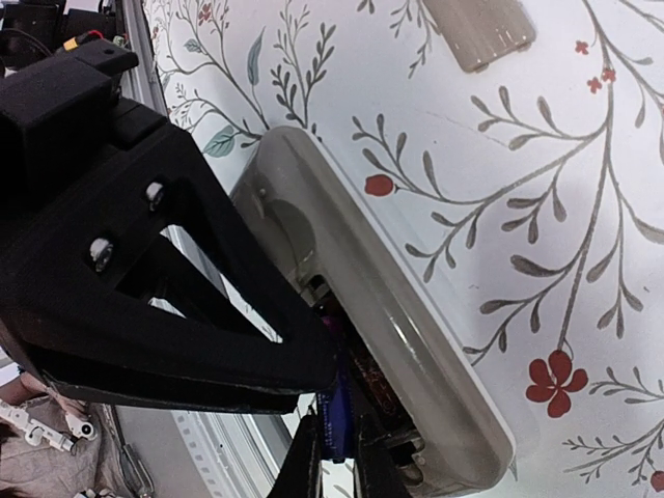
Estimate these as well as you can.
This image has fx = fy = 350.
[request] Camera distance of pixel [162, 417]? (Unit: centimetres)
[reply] Approximately 27.5 centimetres.
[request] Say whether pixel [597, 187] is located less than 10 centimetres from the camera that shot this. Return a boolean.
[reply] True
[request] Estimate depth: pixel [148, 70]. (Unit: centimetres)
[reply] Approximately 24.0 centimetres.
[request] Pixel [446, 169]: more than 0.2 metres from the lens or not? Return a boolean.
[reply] False
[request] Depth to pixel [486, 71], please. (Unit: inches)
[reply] Approximately 3.2 inches.
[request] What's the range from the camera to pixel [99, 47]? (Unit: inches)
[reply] Approximately 2.7 inches.
